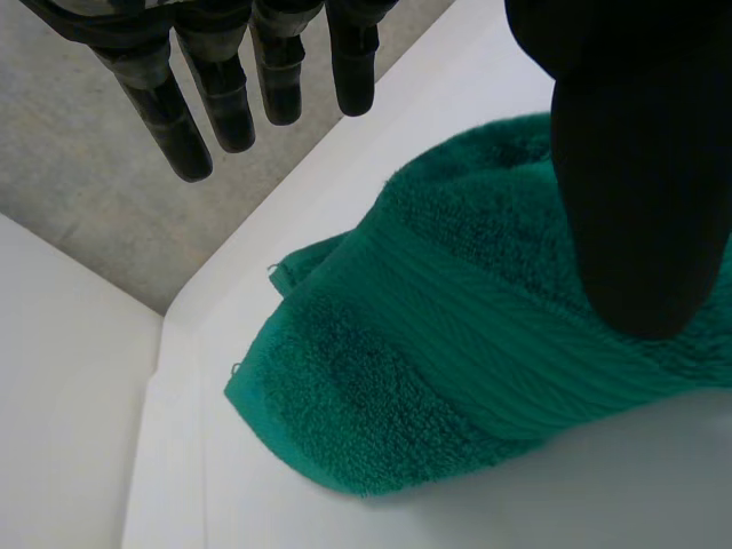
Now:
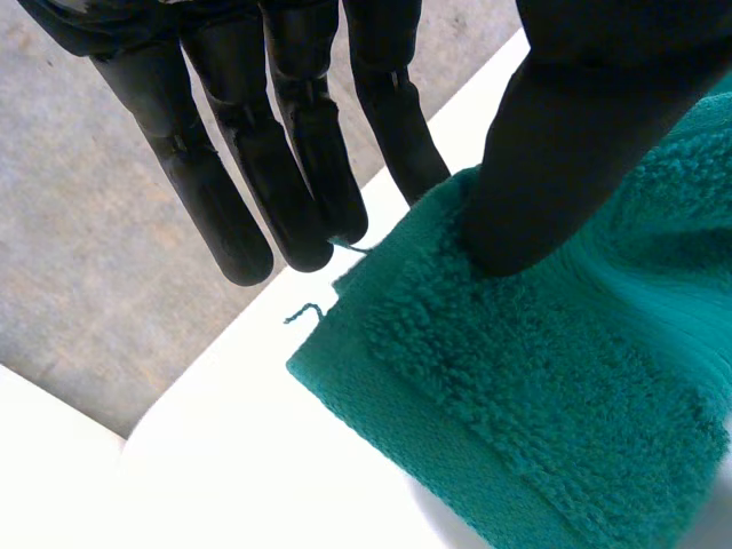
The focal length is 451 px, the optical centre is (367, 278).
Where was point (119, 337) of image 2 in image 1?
[148, 198]
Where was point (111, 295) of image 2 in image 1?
[136, 144]
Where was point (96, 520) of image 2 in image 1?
[147, 389]
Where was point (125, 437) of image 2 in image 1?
[162, 312]
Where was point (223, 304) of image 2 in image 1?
[267, 163]
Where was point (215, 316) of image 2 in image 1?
[258, 177]
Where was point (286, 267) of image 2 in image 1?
[340, 119]
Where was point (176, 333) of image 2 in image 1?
[214, 195]
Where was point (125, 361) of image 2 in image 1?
[156, 227]
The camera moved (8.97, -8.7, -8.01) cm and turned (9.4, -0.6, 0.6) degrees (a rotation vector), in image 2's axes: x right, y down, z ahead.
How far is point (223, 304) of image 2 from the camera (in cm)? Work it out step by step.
In image 1: (267, 163)
Lens distortion: small
Corrected for the turn = (267, 163) rotated by (-9.4, 0.6, -0.6) degrees = (274, 240)
Parallax in y = 240 - 304 = -64 px
Pixels from centre = 240 - 278 = -38 px
Depth = (focal length * move down - pixels from centre * move ahead) / parallax = (451 * (-8.7) - (-38) * (-8.01)) / (-64) = (-3923.7 - 304.38) / (-64) = -4228.08 / (-64) = 66.1 cm
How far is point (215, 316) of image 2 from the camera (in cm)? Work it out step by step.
In image 1: (258, 177)
Lens distortion: small
Corrected for the turn = (258, 177) rotated by (-9.4, 0.6, -0.6) degrees = (265, 254)
Parallax in y = 254 - 316 = -62 px
Pixels from centre = 254 - 278 = -24 px
Depth = (focal length * move down - pixels from centre * move ahead) / parallax = (451 * (-8.7) - (-24) * (-8.01)) / (-62) = (-3923.7 - 192.24) / (-62) = -4115.94 / (-62) = 66.4 cm
